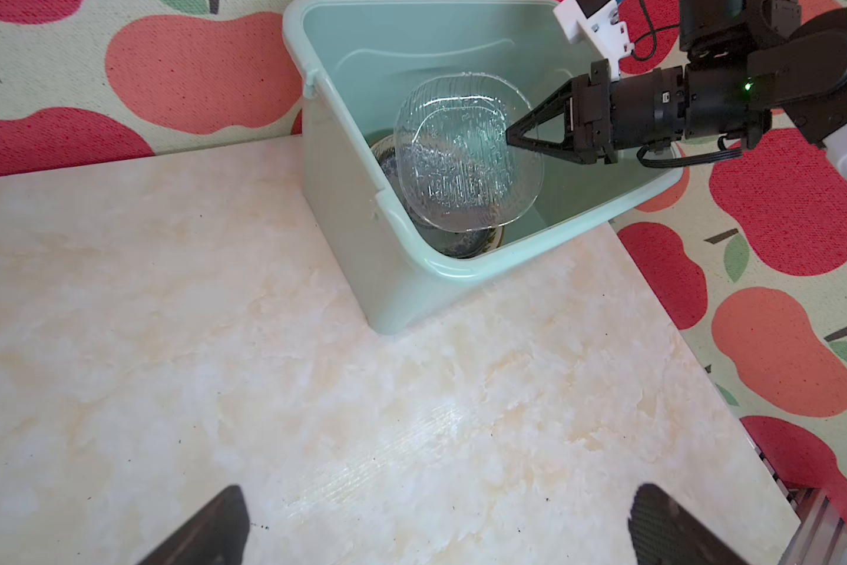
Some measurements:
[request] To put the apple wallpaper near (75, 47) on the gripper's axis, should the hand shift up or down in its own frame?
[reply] Up
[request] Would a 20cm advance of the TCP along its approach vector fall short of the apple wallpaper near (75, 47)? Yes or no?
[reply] Yes
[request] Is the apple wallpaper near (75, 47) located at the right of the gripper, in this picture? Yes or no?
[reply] No
